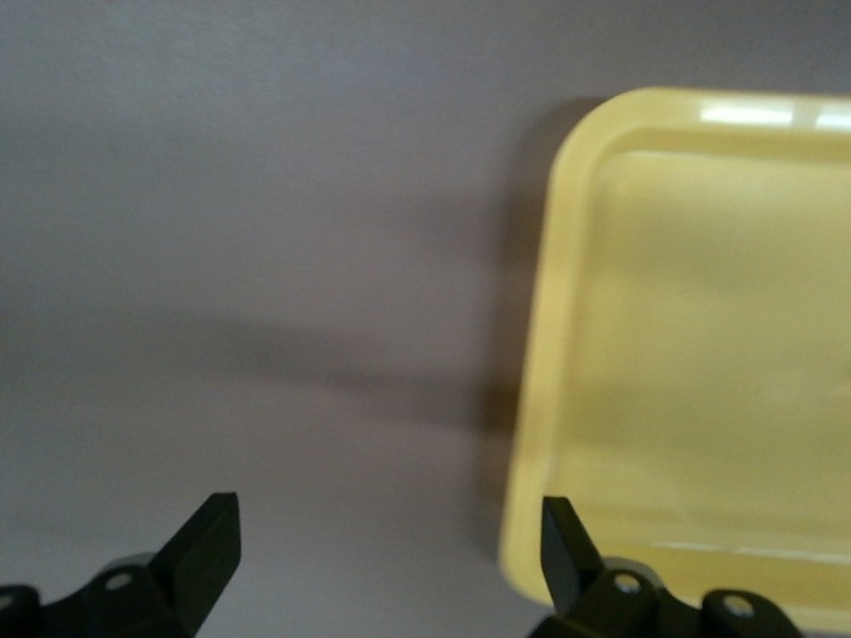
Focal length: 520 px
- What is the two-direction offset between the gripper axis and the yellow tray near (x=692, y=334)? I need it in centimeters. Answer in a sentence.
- Aligning the claw with the yellow tray near (x=692, y=334) in the gripper's own frame takes 14.3 centimeters right and 4.2 centimeters up.
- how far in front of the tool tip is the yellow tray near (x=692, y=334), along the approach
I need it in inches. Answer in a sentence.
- The remaining forward travel before the fingers are even with the yellow tray near (x=692, y=334) is 3.8 inches.
